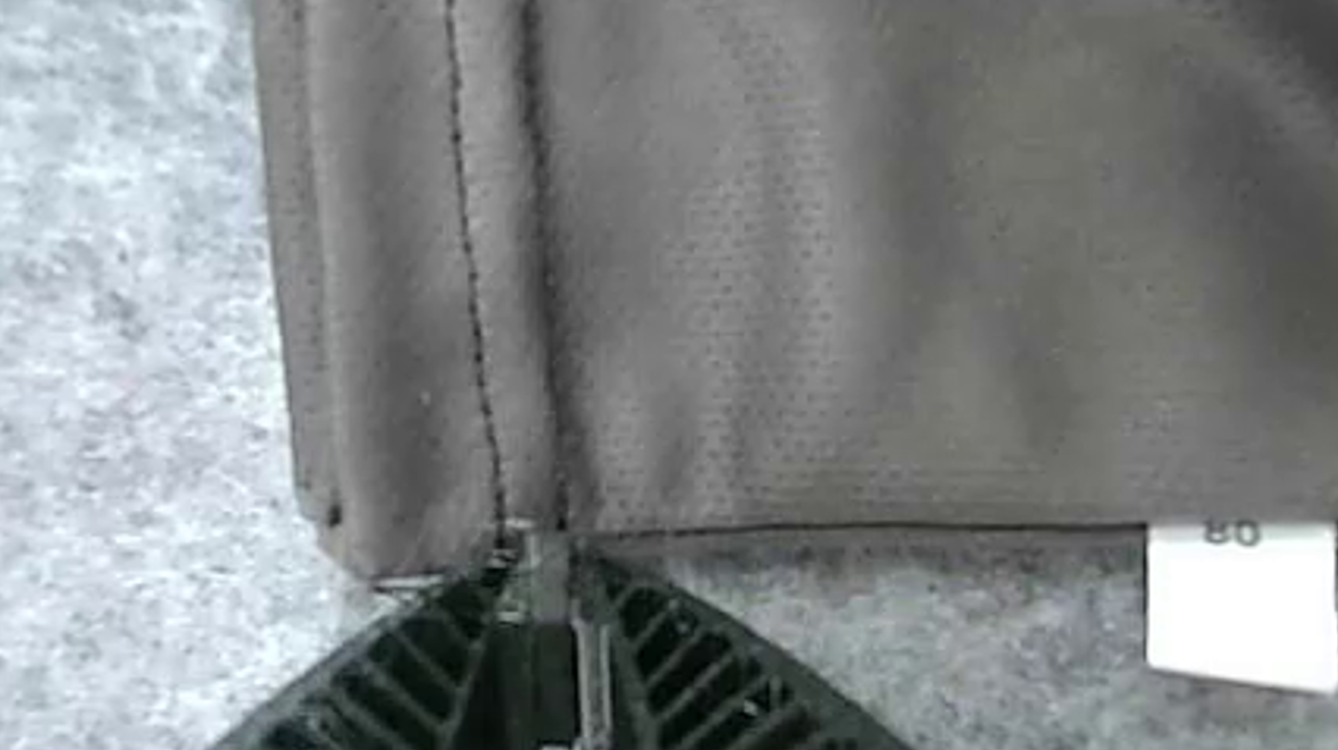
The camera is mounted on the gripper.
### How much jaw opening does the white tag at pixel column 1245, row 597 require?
0.017 metres.

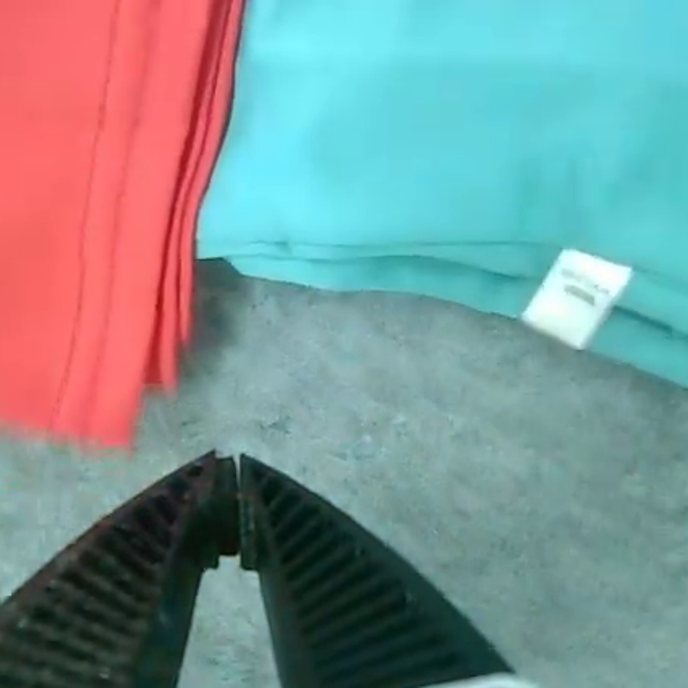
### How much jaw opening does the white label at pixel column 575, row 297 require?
0.015 metres.

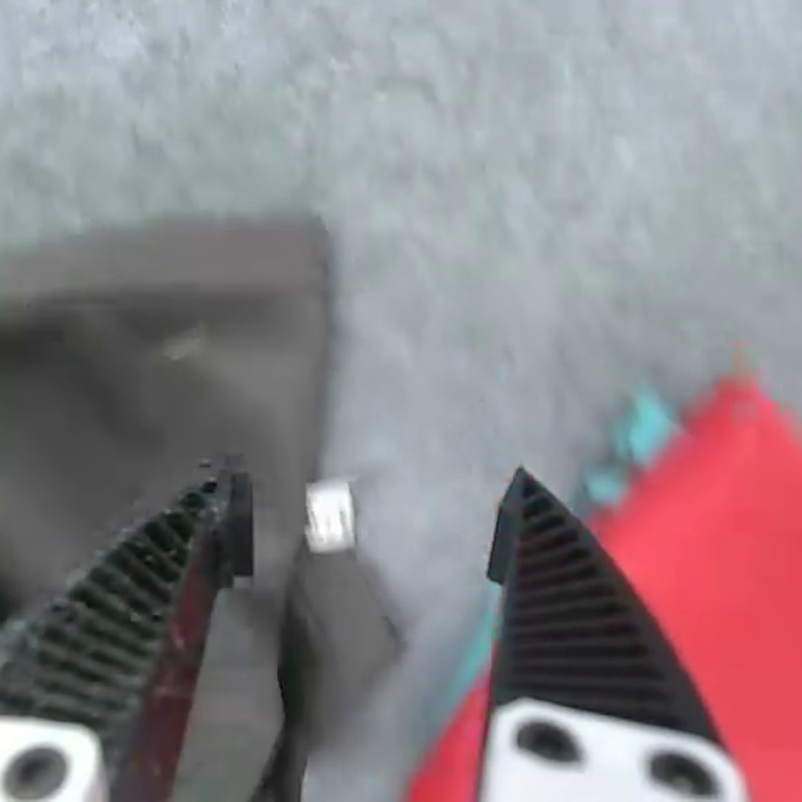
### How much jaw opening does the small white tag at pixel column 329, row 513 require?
0.013 metres.

